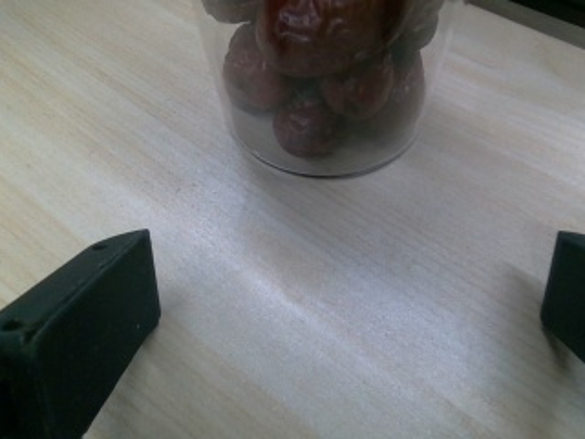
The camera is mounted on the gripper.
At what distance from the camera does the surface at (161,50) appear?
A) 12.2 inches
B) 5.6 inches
B

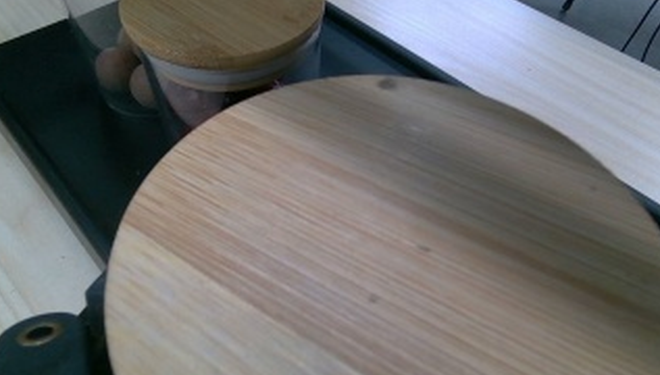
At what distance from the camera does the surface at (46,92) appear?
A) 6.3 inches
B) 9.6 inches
B

